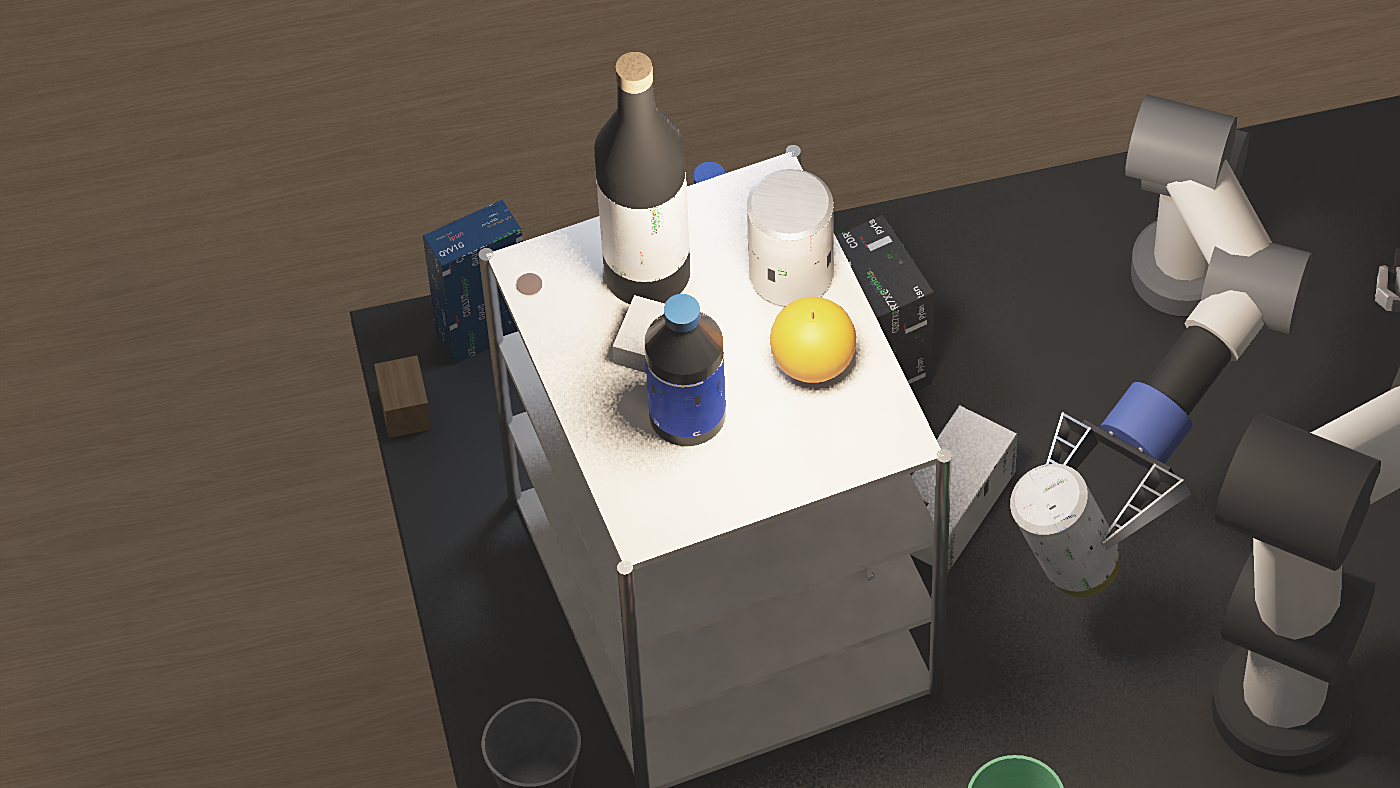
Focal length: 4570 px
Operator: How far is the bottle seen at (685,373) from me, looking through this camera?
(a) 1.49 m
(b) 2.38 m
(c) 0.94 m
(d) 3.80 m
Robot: d
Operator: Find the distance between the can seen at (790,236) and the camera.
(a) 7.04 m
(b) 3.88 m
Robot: b
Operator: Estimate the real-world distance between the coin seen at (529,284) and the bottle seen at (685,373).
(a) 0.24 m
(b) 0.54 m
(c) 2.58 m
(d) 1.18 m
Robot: a
